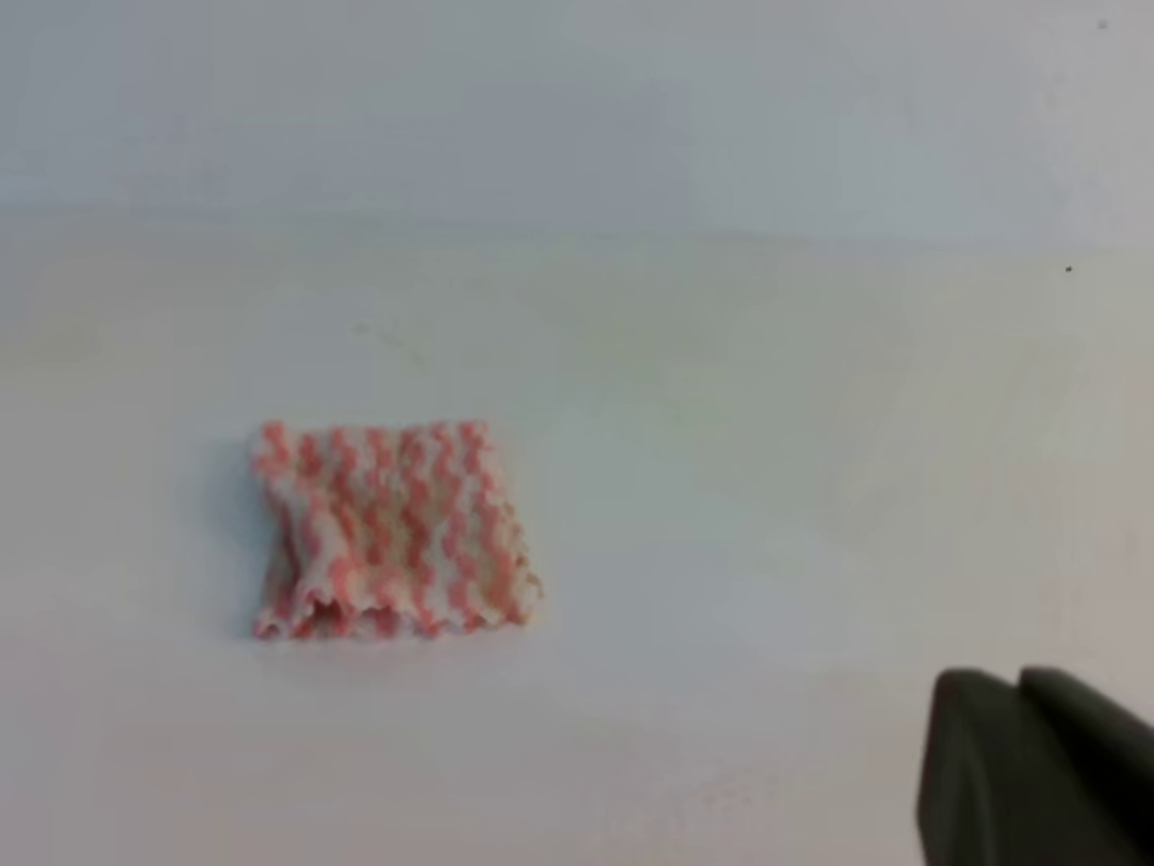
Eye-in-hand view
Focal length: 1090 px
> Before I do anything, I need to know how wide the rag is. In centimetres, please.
8.8 centimeters
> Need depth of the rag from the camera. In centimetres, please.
40.2 centimeters
